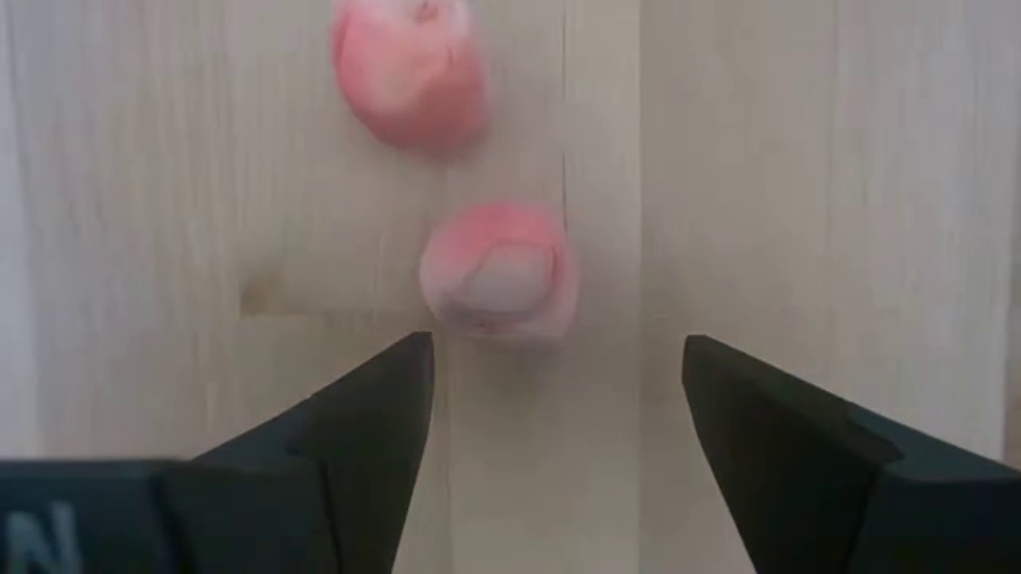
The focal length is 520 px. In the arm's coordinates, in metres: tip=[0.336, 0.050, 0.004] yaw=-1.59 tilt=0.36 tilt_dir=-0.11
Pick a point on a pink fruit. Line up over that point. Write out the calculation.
Pink fruit: at (498, 271)
Where the gripper would land: (552, 363)
Gap right in the picture: about -0.013 m
Gap up in the picture: about 0.021 m
Picture right, in the arm's axes = (cos(yaw), sin(yaw)) = (cos(-1.59), sin(-1.59)) = (-0.019, -1.000)
Picture up, in the arm's axes = (-sin(yaw), cos(yaw)) = (1.000, -0.019)
Move = gap right * picture right + gap up * picture up = -0.013 * (-0.019, -1.000) + 0.021 * (1.000, -0.019) = (0.021, 0.013) m
Goal = tip + move = (0.336, 0.050) + (0.021, 0.013) = (0.357, 0.063) m
Distance to move = sqrt(0.021^2 + 0.013^2) = 0.025 m
Lined up already (within 0.02 m)? 0.025 >= 0.02, so no
